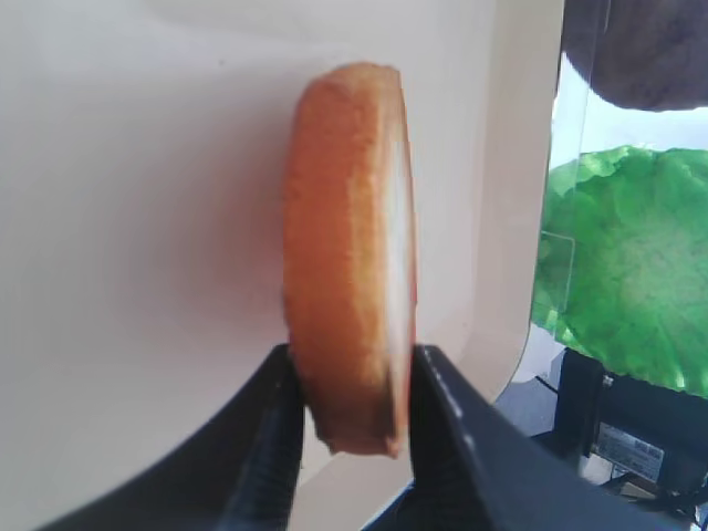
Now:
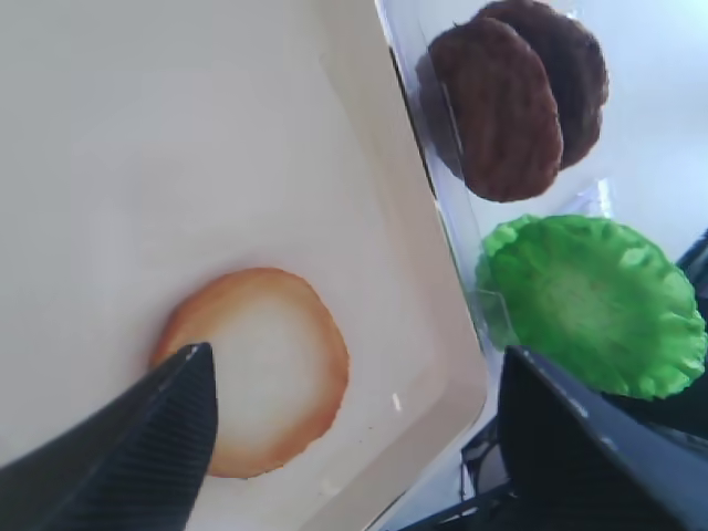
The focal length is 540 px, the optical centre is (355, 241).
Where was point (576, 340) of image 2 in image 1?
[635, 314]
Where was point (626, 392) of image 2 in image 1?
[679, 386]
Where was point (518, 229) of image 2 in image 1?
[613, 162]
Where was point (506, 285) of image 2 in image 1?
[569, 233]
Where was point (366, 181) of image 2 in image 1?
[477, 30]
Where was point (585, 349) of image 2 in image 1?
[643, 327]
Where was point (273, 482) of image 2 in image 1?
hidden
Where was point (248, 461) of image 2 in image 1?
hidden
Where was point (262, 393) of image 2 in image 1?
hidden
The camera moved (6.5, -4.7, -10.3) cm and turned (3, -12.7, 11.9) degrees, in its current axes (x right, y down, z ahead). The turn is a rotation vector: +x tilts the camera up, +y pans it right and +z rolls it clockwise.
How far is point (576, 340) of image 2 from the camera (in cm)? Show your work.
Same point in image 1: (635, 314)
Lens distortion: small
Without the rotation = (635, 314) rotated by (-3, 12.7, -11.9) degrees = (826, 274)
Shift in x = 826 - 576 = 250 px
Pixels from centre = 826 - 355 = 471 px
Depth = (focal length × move right - pixels from centre × move ahead) / shift = (540 × 6.5 - 471 × (-10.3)) / 250 = (3510 - (-4851.3)) / 250 = 8361.3 / 250 = 33.4 cm
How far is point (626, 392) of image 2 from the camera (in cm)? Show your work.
Same point in image 1: (679, 386)
Lens distortion: small
Without the rotation = (679, 386) rotated by (-3, 12.7, -11.9) degrees = (910, 349)
Shift in x = 910 - 626 = 284 px
Pixels from centre = 910 - 355 = 555 px
Depth = (focal length × move right - pixels from centre × move ahead) / shift = (540 × 6.5 - 555 × (-10.3)) / 284 = (3510 - (-5716.5)) / 284 = 9226.5 / 284 = 32.5 cm
